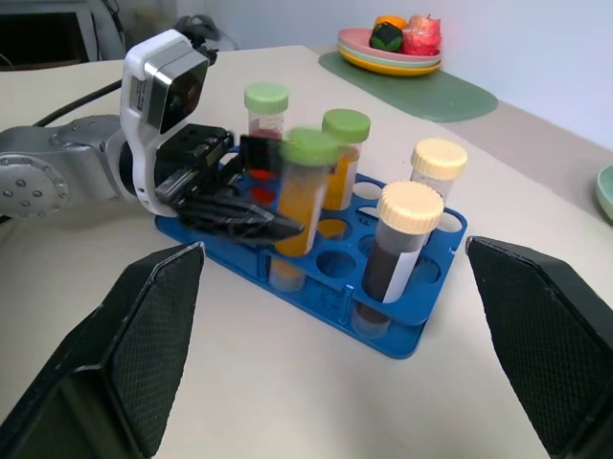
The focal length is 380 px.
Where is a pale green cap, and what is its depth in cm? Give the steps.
Position in the image: (264, 98)
Endpoints: (244, 98), (288, 98)
Size in the image = 288 - 244 = 44 px
Actual size ~ 3.3 cm
Depth = focal length * actual size / size in the image = 380 * 3.3 / 44 = 28.5 cm
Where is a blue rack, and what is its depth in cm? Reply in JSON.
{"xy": [335, 263], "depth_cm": 27.3}
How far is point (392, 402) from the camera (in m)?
0.237
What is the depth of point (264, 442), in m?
0.212
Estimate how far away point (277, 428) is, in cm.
21.8
